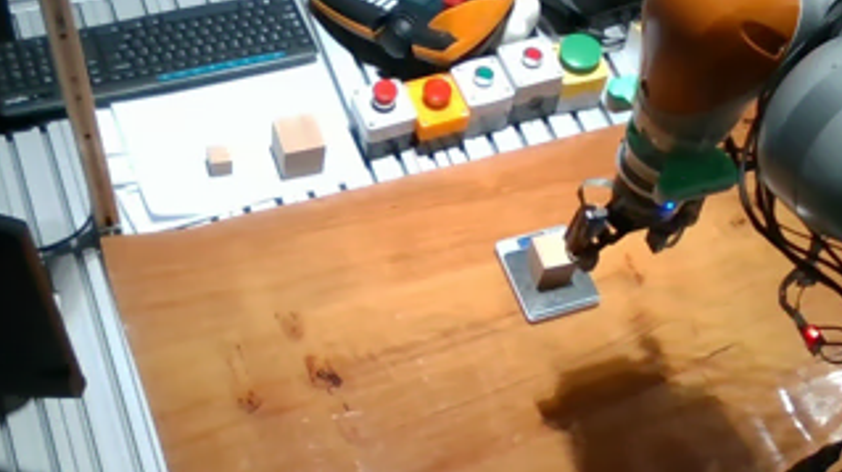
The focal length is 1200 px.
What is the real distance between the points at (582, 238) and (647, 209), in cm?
8.1
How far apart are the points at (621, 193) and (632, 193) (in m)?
0.02
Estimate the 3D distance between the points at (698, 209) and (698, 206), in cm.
0.6
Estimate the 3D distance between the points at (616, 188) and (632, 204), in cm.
2.7
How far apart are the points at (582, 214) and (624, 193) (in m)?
0.05
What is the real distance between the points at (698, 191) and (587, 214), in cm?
12.6
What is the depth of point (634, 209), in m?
1.21
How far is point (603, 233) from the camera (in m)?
1.27
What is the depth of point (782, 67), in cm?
100.1
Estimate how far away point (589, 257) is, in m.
1.30
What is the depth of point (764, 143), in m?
0.90
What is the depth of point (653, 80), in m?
1.05
